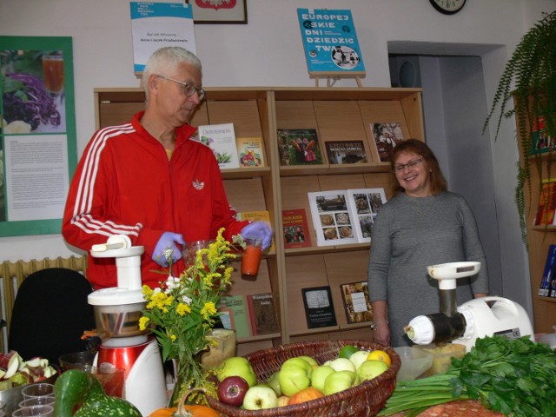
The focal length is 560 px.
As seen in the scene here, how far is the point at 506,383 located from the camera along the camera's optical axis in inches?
41.8

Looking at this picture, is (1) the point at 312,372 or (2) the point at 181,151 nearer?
(1) the point at 312,372

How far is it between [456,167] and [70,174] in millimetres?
3370

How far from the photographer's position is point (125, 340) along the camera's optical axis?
3.84ft

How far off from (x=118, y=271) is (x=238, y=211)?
210 centimetres

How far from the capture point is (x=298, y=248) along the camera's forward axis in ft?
10.5

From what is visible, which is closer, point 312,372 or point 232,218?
point 312,372

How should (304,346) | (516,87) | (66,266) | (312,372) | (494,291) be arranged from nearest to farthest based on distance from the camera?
(312,372) < (304,346) < (66,266) < (516,87) < (494,291)

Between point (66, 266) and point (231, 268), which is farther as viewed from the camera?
point (66, 266)

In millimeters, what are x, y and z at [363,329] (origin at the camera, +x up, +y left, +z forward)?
(-762, -538, 3498)

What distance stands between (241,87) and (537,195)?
2.17 meters

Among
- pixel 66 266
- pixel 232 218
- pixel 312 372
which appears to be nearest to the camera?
pixel 312 372

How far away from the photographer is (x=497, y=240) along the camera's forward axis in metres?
4.44

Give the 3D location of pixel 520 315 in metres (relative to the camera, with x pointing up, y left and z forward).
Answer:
(-0.26, -0.60, 1.37)

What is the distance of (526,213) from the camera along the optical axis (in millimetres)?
3842

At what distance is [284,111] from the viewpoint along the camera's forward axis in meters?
3.47

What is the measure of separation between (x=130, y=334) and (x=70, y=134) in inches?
89.1

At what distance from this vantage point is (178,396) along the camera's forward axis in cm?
118

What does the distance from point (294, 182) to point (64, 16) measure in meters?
1.65

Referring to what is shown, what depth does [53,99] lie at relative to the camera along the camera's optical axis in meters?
3.14

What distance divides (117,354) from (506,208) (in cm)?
357

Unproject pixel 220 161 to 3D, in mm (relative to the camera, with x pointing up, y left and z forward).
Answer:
(270, 330, 3176)

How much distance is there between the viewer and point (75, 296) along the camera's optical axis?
2486 millimetres
